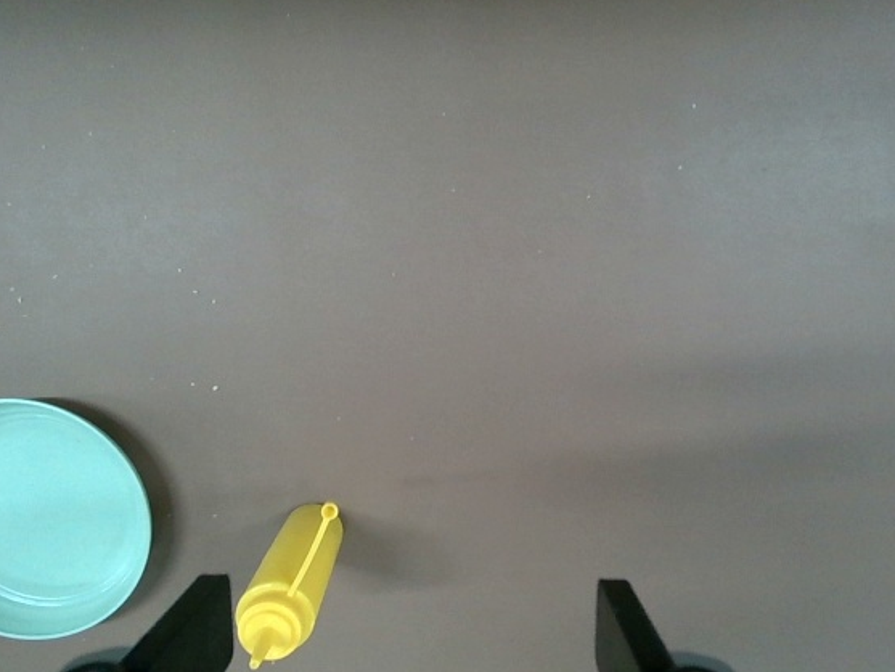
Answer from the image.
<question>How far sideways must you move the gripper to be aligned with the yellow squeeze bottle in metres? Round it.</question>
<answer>Left 0.09 meters</answer>
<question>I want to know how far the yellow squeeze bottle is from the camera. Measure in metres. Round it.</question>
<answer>0.36 meters</answer>
